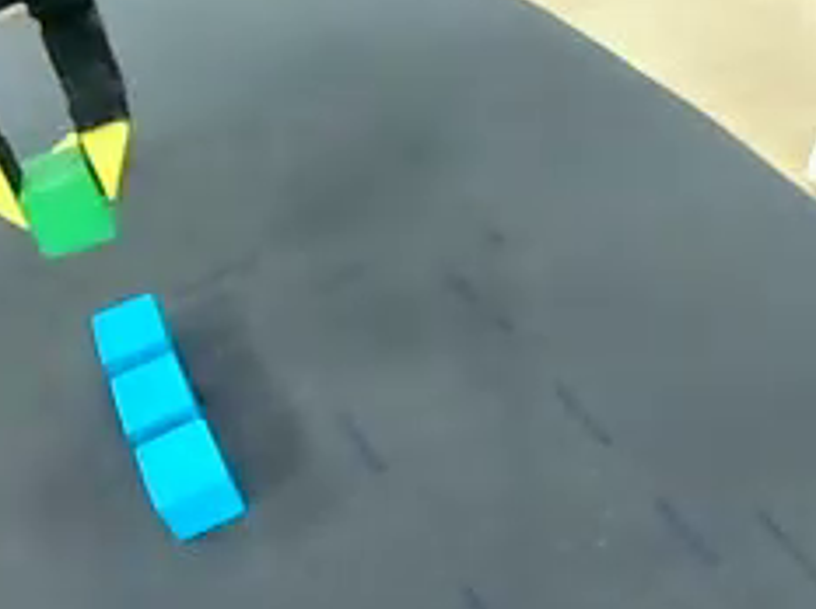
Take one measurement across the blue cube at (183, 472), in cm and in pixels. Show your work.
Actual size ≈ 3.8 cm
Opposite edges: (165, 436), (211, 527)
Apparent size = √((211 - 165)² + (527 - 436)²) = 102 px
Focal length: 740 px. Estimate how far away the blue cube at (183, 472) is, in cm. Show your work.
Distance from the camera = focal length × actual size / apparent size = 740 × 3.8 / 102 = 27.6 cm
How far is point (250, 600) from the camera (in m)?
0.266
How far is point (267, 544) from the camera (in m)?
0.279
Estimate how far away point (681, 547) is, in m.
0.263
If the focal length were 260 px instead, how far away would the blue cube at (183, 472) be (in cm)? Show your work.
Distance from the camera = focal length × actual size / apparent size = 260 × 3.8 / 102 = 9.7 cm
